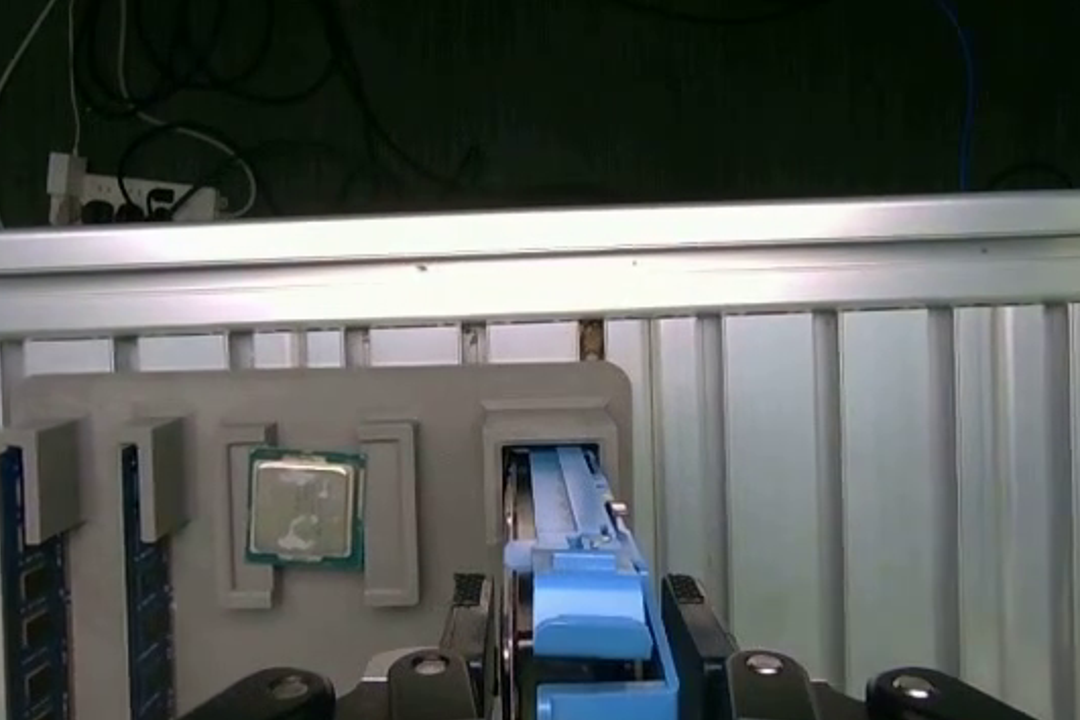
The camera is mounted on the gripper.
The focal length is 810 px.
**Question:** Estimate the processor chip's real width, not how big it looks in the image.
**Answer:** roughly 34 mm

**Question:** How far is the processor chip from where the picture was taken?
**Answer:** I'd say 254 mm.

